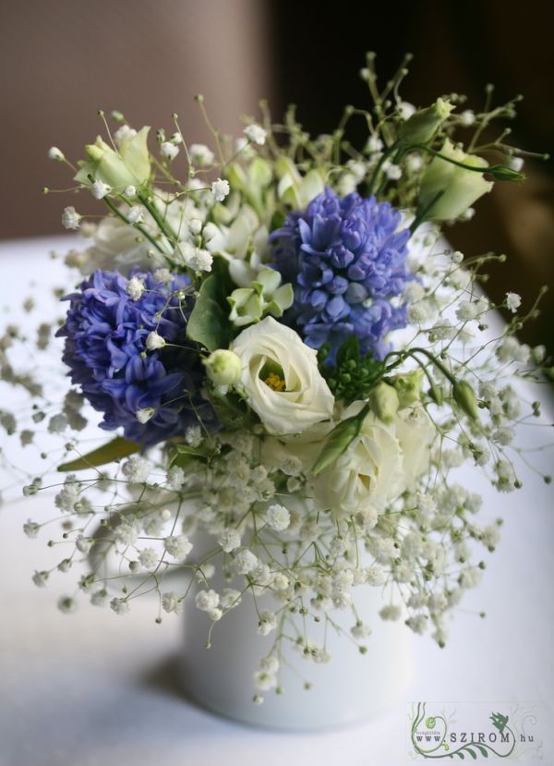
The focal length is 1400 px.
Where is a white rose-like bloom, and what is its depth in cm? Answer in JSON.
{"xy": [282, 378], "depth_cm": 60.6}
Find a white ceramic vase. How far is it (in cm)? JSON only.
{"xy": [327, 681], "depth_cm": 66.0}
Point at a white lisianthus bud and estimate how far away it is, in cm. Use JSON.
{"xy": [451, 184], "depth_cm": 63.1}
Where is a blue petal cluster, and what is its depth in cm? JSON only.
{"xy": [127, 356], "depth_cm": 59.1}
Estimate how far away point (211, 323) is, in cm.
60.5
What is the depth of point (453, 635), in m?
0.736
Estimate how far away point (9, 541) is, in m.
0.831
